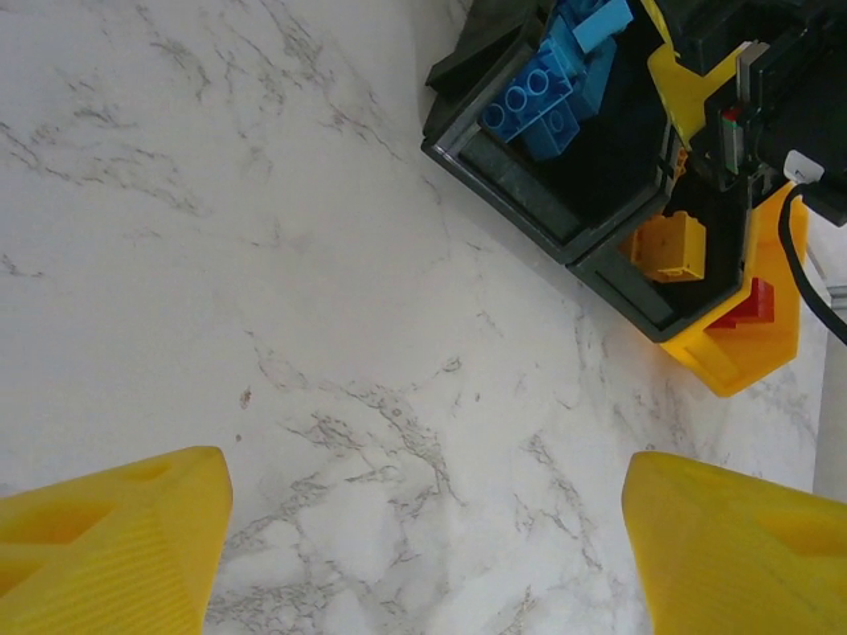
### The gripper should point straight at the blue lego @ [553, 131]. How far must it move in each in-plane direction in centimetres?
That's 7.6 cm right and 1.4 cm up.

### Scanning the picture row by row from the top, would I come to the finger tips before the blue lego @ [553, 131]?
No.

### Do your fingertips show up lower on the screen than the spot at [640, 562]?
No.

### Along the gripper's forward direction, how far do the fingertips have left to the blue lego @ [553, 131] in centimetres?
Estimated 26.7 cm.

